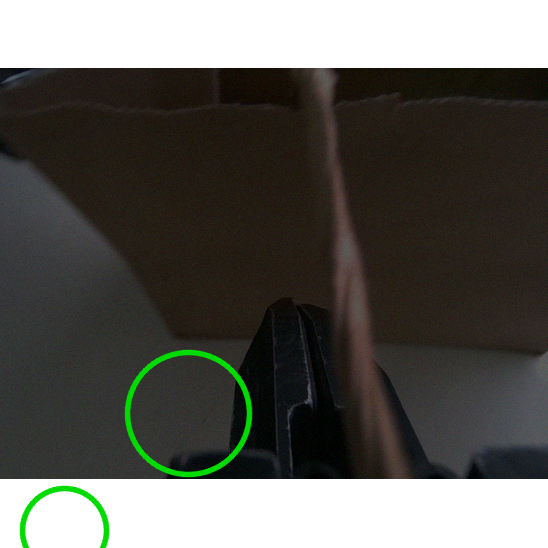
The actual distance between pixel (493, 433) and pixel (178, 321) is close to 14 centimeters.
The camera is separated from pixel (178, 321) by 15 centimeters.
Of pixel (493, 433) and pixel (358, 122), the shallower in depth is pixel (358, 122).
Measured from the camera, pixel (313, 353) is 7 centimeters away.
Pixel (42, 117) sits 8 centimeters from the camera.
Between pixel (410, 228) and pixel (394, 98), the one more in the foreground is pixel (394, 98).
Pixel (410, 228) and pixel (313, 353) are 5 centimeters apart.
